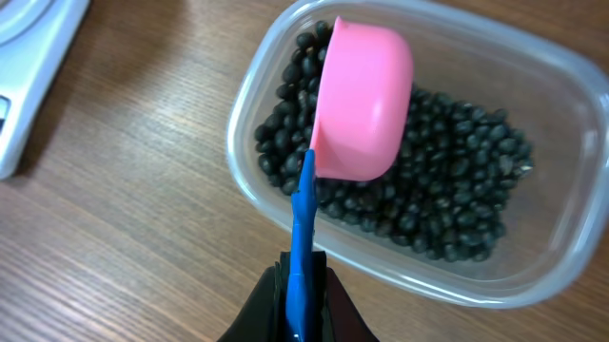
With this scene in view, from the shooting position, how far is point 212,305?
20.8cm

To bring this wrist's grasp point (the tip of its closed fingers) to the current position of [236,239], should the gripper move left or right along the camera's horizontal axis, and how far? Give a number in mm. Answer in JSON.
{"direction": "left", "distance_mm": 44}

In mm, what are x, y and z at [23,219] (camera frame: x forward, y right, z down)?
(232, -211, 38)

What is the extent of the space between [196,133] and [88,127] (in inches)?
3.48

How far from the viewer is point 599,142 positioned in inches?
5.03

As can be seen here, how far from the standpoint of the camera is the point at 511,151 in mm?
166

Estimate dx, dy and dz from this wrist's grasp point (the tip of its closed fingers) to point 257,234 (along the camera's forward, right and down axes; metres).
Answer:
(0.116, -0.030, 0.009)

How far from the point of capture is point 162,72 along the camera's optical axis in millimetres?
232

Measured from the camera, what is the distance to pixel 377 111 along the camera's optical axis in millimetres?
124

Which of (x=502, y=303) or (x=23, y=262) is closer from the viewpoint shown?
(x=502, y=303)

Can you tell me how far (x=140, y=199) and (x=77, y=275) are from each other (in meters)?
0.07

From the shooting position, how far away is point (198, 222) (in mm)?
216

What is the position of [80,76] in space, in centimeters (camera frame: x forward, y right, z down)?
(24.0, -17.4, -7.4)

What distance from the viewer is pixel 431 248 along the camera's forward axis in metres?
0.15

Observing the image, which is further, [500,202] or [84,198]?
[84,198]

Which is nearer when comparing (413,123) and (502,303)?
(502,303)

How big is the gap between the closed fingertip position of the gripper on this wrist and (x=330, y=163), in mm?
58

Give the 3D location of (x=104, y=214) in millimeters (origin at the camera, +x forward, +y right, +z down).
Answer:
(225, -145, 32)

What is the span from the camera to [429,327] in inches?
7.52

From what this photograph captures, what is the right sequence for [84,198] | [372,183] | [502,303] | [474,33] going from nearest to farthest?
[502,303]
[372,183]
[474,33]
[84,198]

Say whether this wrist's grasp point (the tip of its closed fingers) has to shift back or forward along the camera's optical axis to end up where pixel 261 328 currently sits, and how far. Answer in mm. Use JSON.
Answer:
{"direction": "back", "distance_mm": 34}

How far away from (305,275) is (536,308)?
0.617 ft

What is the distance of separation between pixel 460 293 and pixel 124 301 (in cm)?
21.5

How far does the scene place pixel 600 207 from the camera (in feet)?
0.40

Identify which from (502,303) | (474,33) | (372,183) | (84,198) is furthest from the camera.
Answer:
(84,198)

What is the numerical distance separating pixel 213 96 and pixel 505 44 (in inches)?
8.04

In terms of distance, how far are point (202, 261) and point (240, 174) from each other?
0.339 feet
